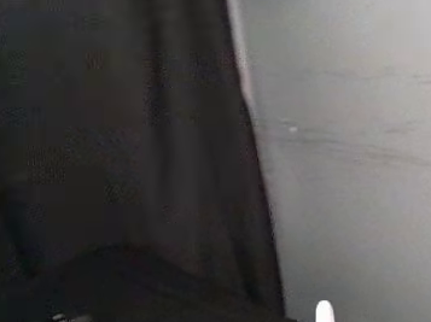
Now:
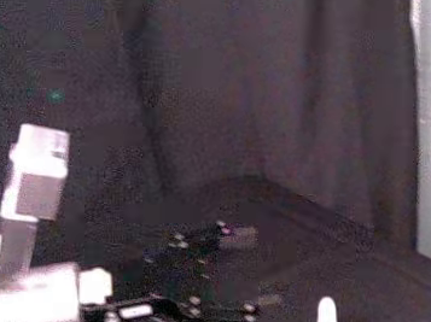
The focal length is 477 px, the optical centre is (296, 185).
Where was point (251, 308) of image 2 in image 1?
out of view
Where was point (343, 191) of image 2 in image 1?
[208, 246]
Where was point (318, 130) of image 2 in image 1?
[175, 196]
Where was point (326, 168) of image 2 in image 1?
[188, 228]
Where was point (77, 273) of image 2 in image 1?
out of view
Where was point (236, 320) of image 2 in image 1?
out of view
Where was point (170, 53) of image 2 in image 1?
[18, 145]
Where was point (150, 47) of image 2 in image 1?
out of view
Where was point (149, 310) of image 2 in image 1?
out of view
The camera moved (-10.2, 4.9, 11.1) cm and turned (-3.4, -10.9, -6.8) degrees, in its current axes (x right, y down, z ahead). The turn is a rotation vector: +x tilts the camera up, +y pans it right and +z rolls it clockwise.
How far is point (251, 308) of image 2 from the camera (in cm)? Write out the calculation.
In image 1: out of view, so can't triangulate
Depth ≈ 37.3 cm
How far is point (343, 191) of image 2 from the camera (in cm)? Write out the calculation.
In image 1: (208, 246)
Lens distortion: small
Corrected for the turn = (208, 246) rotated by (3.4, 10.9, 6.8) degrees = (295, 211)
Disparity in x = 295 - 343 = -48 px
Pixels from centre = 295 - 296 = -1 px
Depth = (focal length · move right - pixels from centre · move ahead) / disparity = (477 · (-10.2) - (-1) · 11.1) / (-48) = (-4865.4 - (-11.1)) / (-48) = -4854.3 / (-48) = 101.1 cm
